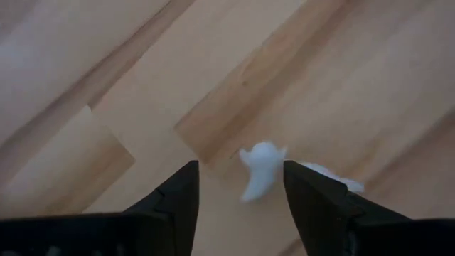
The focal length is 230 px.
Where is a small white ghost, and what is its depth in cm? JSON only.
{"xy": [263, 160], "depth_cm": 13.2}
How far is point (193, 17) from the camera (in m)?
0.135
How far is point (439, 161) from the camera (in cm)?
12.5
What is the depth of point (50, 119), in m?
0.143
